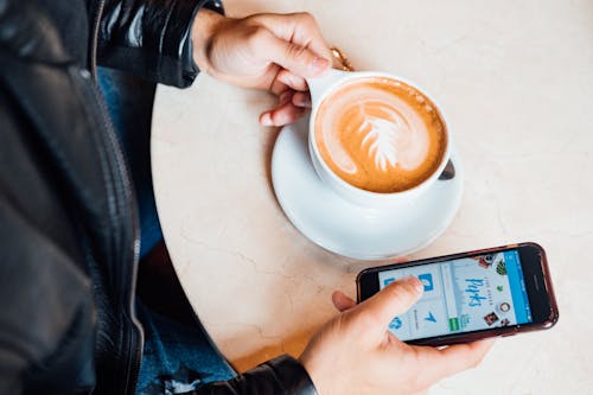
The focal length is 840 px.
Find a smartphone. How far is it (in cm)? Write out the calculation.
Pixel: (471, 295)
Opposite edges: (359, 300), (552, 288)
Apparent size = sqrt((552 - 359)^2 + (300 - 288)^2) = 193 px
Actual size ≈ 14.0 cm
Distance from the camera = focal length * actual size / apparent size = 840 * 14.0 / 193 = 60.9 cm
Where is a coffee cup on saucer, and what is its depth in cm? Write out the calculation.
Pixel: (376, 137)
Opposite edges: (307, 82), (435, 180)
Apparent size = sqrt((435 - 307)^2 + (180 - 82)^2) = 161 px
Actual size ≈ 12.5 cm
Distance from the camera = focal length * actual size / apparent size = 840 * 12.5 / 161 = 65.2 cm
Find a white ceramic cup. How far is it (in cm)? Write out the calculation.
Pixel: (340, 184)
Opposite edges: (318, 78), (406, 203)
Apparent size = sqrt((406 - 318)^2 + (203 - 78)^2) = 153 px
Actual size ≈ 11.4 cm
Distance from the camera = focal length * actual size / apparent size = 840 * 11.4 / 153 = 62.6 cm
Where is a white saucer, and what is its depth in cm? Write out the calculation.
Pixel: (355, 218)
Opposite edges: (272, 180), (440, 233)
Apparent size = sqrt((440 - 272)^2 + (233 - 180)^2) = 176 px
Actual size ≈ 13.6 cm
Distance from the camera = focal length * actual size / apparent size = 840 * 13.6 / 176 = 64.9 cm
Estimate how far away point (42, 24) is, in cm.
50.7
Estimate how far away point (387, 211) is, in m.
0.65
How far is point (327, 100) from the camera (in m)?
0.66
